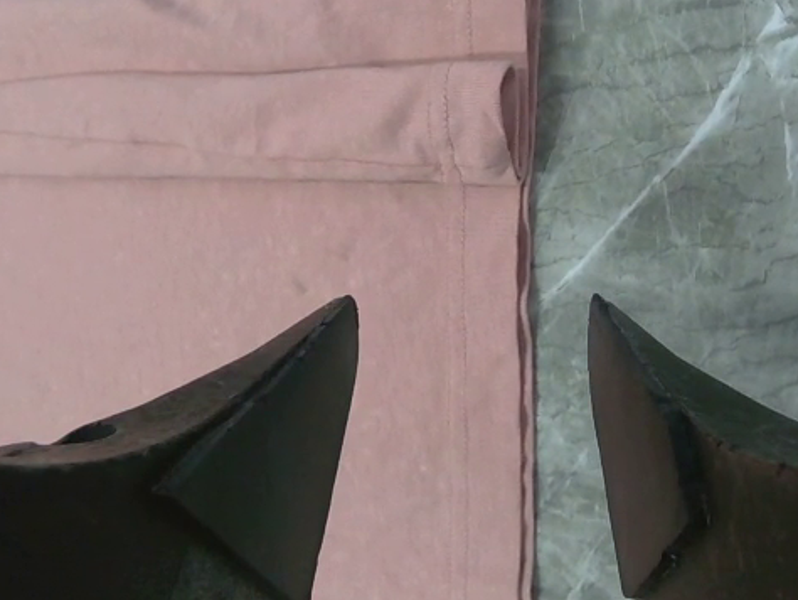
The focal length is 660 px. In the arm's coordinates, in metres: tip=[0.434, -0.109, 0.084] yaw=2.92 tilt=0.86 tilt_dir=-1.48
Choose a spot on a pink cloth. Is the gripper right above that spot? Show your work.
Pink cloth: pixel (182, 167)
Going straight down, the gripper lands at: (552, 276)
Error right in the picture ≈ -0.141 m
Error up in the picture ≈ 0.036 m
Picture right, in the arm's axes = (cos(yaw), sin(yaw)) = (cos(2.92), sin(2.92)) = (-0.976, 0.220)
Picture up, in the arm's axes = (-sin(yaw), cos(yaw)) = (-0.220, -0.976)
Move = error right · picture right + error up · picture up = -0.141 · (-0.976, 0.220) + 0.036 · (-0.220, -0.976) = (0.130, -0.066) m
Target = tip + move = (0.434, -0.109) + (0.130, -0.066) = (0.564, -0.175) m
Distance to move = √(0.130² + (-0.066)²) = 0.146 m
Lined up (within 0.02 m)? 0.146 ≥ 0.02, so no
